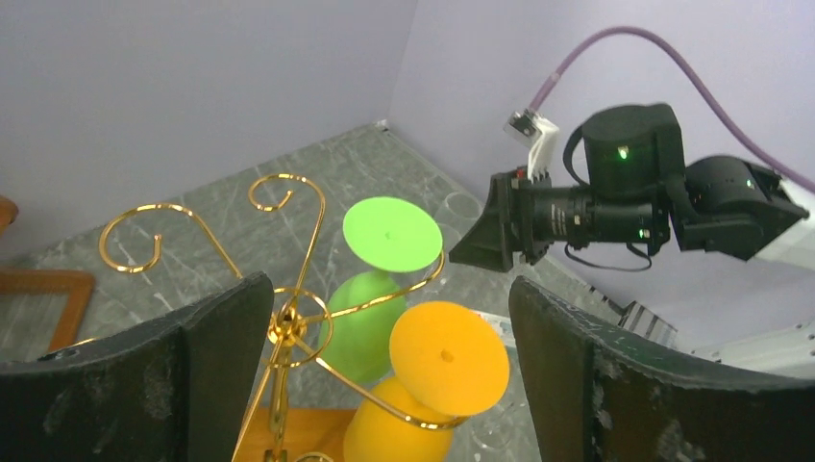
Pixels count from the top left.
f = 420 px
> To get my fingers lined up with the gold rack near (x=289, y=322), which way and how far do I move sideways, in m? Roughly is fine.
Probably 0.07 m to the left.
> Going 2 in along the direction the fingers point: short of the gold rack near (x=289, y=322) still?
no
